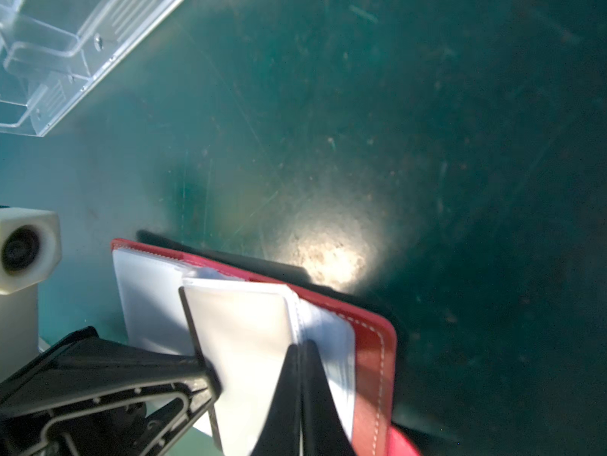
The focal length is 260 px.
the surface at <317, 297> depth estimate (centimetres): 9.0
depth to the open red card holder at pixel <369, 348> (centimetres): 8.5
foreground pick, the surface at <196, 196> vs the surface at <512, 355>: surface at <512, 355>
